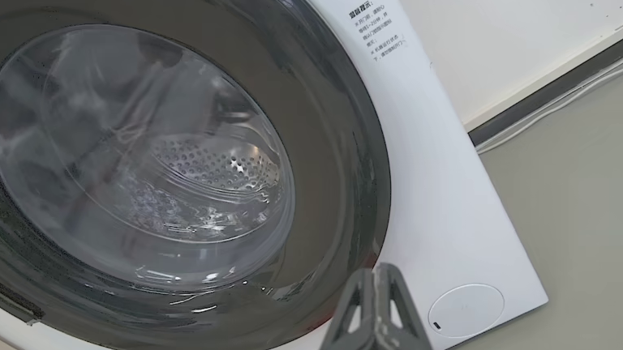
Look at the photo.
Estimate the distance between the camera and point x=293, y=200.
Roughly 424 mm.
Give me the depth of point x=568, y=233.
Roughly 598 mm.
Quick sanity check: point x=290, y=262 more than 300 mm out from the camera?
Yes.
